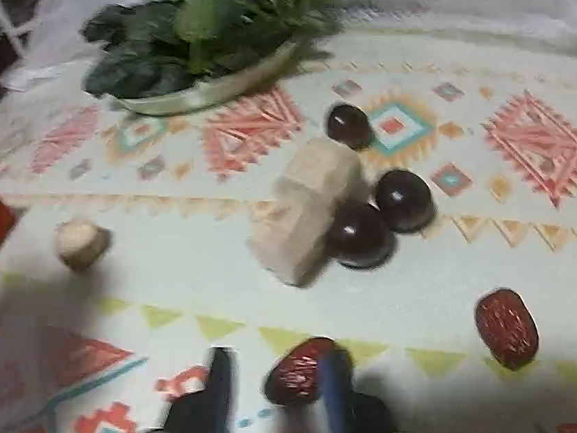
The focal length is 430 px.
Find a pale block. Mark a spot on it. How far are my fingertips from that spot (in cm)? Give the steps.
Where the fingertips would meet: pixel (276, 368), depth ≈ 12.9 cm
Pale block: pixel (288, 237), depth ≈ 16.9 cm
Forward = object depth - fingertip depth = 16.9 - 12.9 = 4.0 cm
Right of the fingertips ≈ 0.5 cm
Down from the fingertips ≈ -4.2 cm
Distance = √(forward² + right² + down²) = √(4.0² + 0.5² + (-4.2)²) = 5.8 cm
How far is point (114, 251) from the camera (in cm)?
22.6
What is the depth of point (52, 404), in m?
0.172
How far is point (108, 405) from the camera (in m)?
0.167
